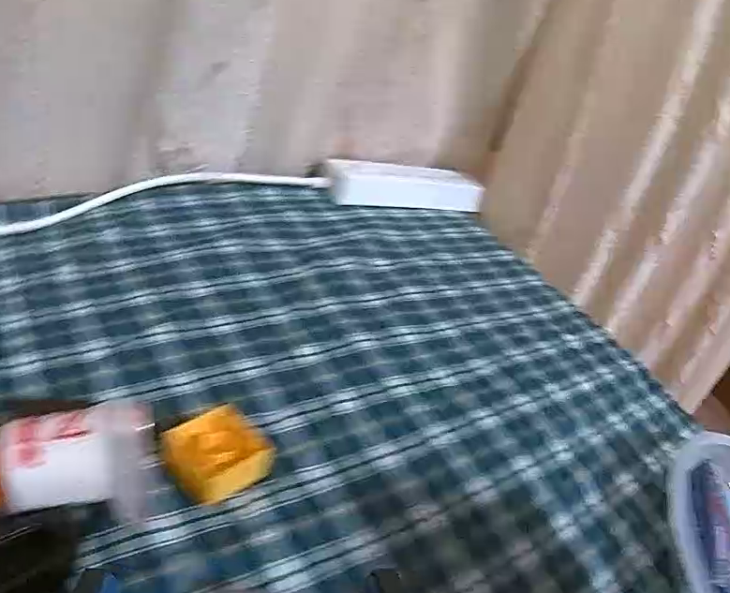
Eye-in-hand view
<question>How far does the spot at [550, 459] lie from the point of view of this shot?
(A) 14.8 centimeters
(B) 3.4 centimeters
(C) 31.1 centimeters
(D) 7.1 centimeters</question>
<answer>(C)</answer>
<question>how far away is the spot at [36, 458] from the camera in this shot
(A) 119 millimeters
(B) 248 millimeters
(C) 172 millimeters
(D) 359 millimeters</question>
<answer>(C)</answer>
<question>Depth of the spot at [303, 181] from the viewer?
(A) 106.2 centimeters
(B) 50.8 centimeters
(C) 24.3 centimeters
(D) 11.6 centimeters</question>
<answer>(B)</answer>
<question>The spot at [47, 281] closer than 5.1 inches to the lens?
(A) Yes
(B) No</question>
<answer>(B)</answer>
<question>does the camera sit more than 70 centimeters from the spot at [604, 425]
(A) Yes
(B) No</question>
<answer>(B)</answer>
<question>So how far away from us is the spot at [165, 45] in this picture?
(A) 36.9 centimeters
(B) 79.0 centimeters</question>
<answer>(A)</answer>
